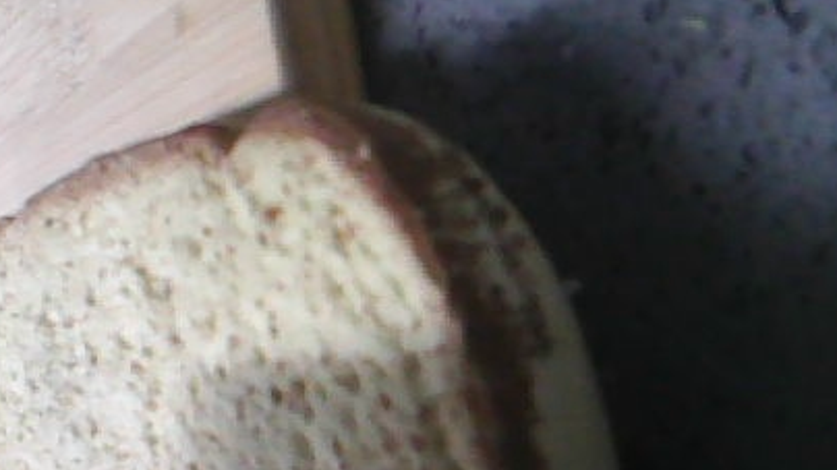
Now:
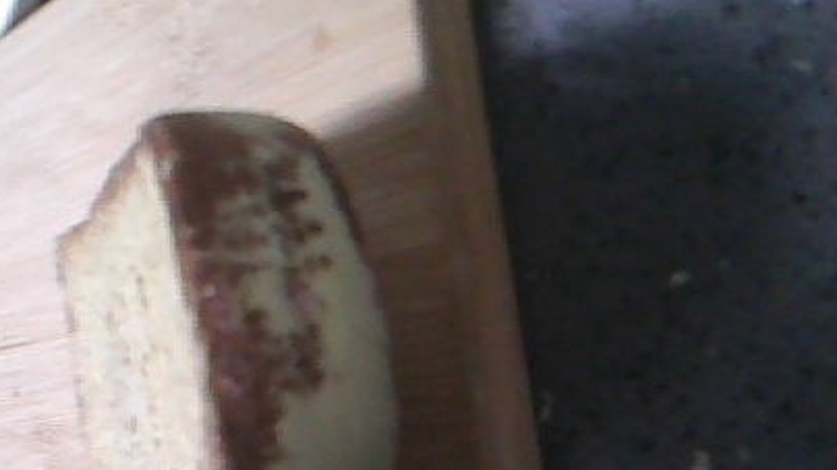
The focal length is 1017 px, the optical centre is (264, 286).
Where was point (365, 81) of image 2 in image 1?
[226, 67]
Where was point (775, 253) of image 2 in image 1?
[679, 257]
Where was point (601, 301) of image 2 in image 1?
hidden
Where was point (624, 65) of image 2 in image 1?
[504, 30]
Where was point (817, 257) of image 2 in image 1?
[725, 262]
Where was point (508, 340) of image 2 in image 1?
hidden
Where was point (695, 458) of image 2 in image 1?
out of view
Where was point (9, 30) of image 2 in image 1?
out of view
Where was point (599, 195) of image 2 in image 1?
hidden
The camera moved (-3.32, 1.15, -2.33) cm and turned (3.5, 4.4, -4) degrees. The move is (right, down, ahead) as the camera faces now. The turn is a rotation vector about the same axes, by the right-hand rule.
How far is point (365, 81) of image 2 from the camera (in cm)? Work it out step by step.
In image 1: (226, 67)
Lens distortion: small
With the camera's turn undone = (226, 67) rotated by (-3.5, -4.4, 4) degrees = (161, 125)
Parallax in x = 161 - 365 = -204 px
Pixels from centre = 161 - 264 = -103 px
Depth = (focal length * move right - pixels from centre * move ahead) / parallax = (1017 * (-3.32) - (-103) * (-2.33)) / (-204) = (-3376.44 - 239.99) / (-204) = -3616.43 / (-204) = 17.7 cm
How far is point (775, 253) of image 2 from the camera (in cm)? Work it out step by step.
In image 1: (679, 257)
Lens distortion: small
With the camera's turn undone = (679, 257) rotated by (-3.5, -4.4, 4) degrees = (590, 345)
Parallax in x = 590 - 775 = -185 px
Pixels from centre = 590 - 264 = 326 px
Depth = (focal length * move right - pixels from centre * move ahead) / parallax = (1017 * (-3.32) - 326 * (-2.33)) / (-185) = (-3376.44 - (-759.58)) / (-185) = -2616.86 / (-185) = 14.1 cm
